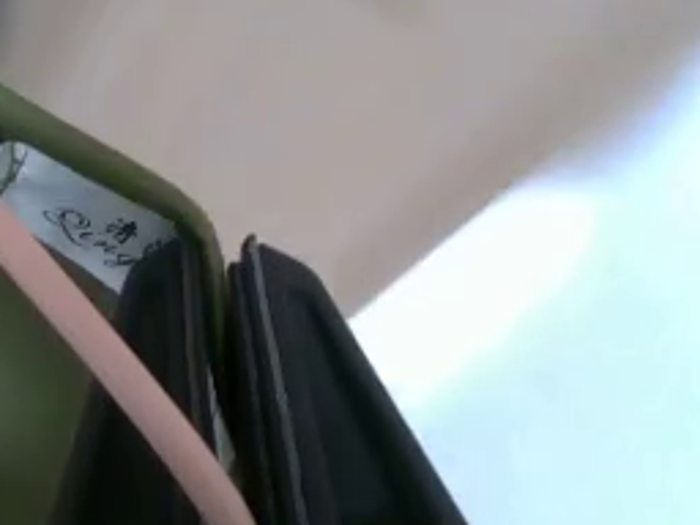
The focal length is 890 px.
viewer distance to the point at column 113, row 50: 97.9 cm
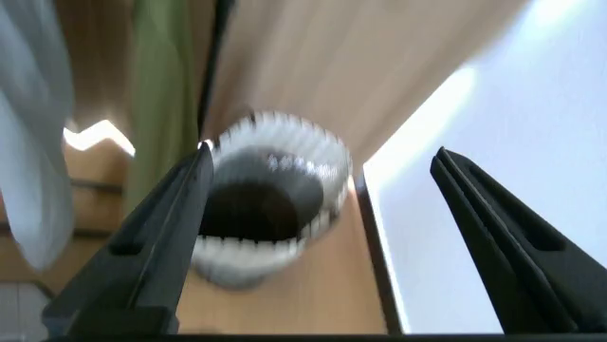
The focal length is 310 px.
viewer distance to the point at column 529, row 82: 77.4 cm
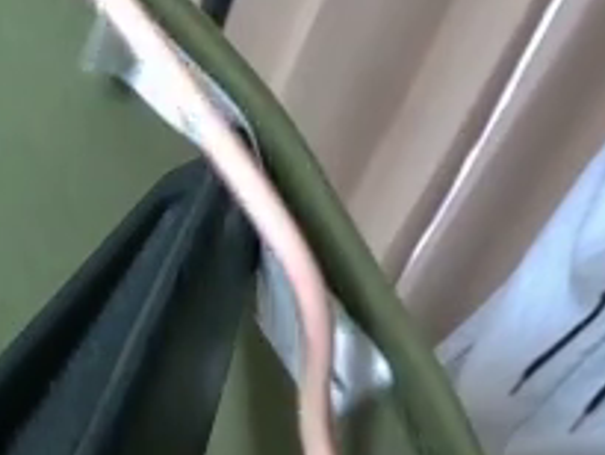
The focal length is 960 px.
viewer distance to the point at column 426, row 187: 101.6 cm
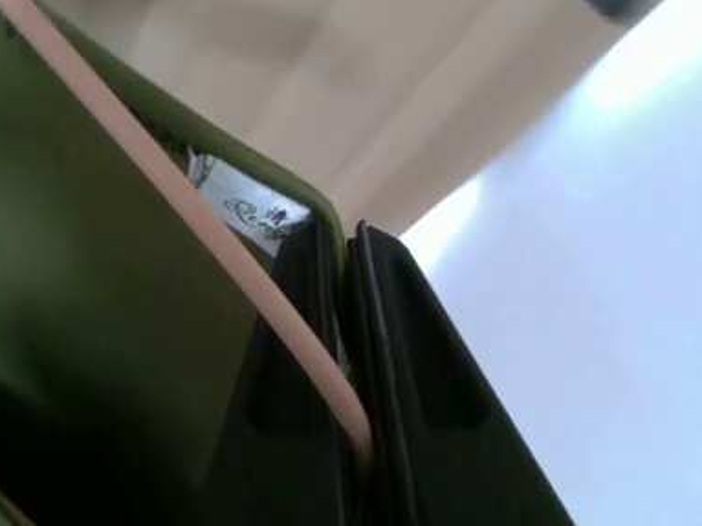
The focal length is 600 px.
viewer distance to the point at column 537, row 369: 90.5 cm
